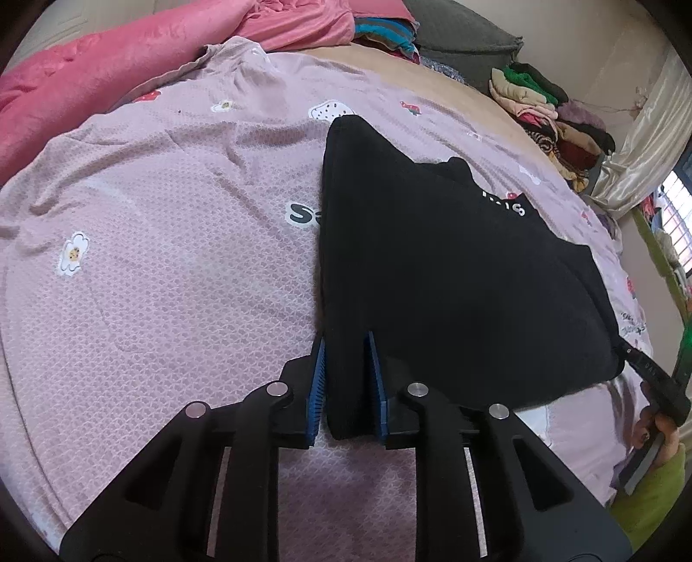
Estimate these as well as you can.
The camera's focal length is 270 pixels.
Which would the camera see as farther away: the point at <394, 167> or the point at <469, 296>?
The point at <394, 167>

What's the depth of the point at <263, 126> in this frame?
Approx. 187 mm

From the camera, how far is the point at <341, 111>?
Approx. 273 mm

Camera-to-point at <453, 165> range?
Approx. 257 mm

what is distance of the point at <283, 398> to the camera
Approx. 72 mm

I need to know if the point at <530, 343> is closer than 70 mm to the camera.
No

What's the as-the-crow-flies distance from the point at <283, 398> to the point at <394, 167>?
Approx. 188 mm

